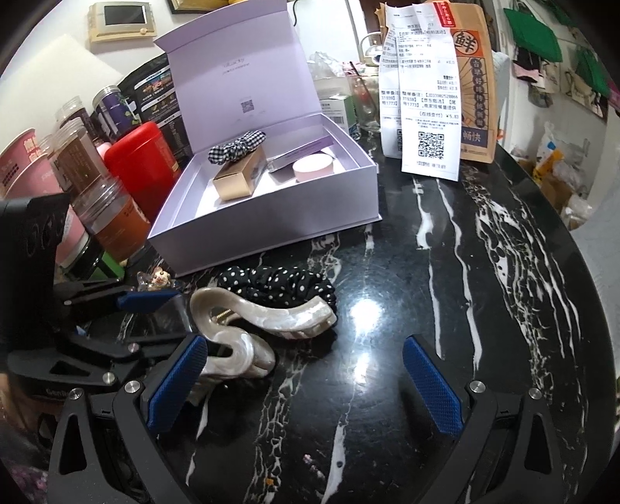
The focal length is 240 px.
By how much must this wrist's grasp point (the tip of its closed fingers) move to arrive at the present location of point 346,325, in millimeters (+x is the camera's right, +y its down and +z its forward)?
(27, 5, 30)

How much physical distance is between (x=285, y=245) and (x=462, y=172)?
0.797 feet

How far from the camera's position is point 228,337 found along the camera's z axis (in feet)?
0.435

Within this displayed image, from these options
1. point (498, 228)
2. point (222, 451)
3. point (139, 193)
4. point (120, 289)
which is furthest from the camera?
point (139, 193)

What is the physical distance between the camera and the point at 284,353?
155 millimetres

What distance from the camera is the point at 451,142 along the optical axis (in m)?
0.209

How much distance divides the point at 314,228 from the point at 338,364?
0.397 feet

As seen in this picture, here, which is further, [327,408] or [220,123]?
[220,123]

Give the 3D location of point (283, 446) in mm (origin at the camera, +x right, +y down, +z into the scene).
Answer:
(-13, 110, 113)

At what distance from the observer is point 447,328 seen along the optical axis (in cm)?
13.7

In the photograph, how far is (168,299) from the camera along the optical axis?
0.549 ft

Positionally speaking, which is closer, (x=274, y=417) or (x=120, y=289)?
(x=274, y=417)

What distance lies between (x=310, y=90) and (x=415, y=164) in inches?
8.10

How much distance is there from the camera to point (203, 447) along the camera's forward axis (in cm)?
11.8

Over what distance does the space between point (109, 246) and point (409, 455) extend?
0.378 metres

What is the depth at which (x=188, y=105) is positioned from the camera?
294mm

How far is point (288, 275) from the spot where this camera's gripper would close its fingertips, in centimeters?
4.8

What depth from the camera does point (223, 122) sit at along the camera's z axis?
1.038 feet

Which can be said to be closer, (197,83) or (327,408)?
(327,408)

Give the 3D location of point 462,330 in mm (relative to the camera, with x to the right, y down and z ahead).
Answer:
(107, 44, 133)

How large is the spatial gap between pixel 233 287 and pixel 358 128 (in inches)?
14.86

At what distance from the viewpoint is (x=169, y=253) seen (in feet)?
0.686

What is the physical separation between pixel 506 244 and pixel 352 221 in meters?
0.153

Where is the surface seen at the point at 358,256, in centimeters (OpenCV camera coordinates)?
(4.4, -0.7, 19.6)

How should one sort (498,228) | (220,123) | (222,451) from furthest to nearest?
1. (220,123)
2. (498,228)
3. (222,451)

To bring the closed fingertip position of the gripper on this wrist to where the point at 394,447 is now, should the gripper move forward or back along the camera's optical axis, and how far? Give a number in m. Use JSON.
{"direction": "back", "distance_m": 0.030}

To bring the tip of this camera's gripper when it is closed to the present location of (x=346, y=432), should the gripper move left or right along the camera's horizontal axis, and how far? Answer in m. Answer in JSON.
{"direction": "right", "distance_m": 0.023}
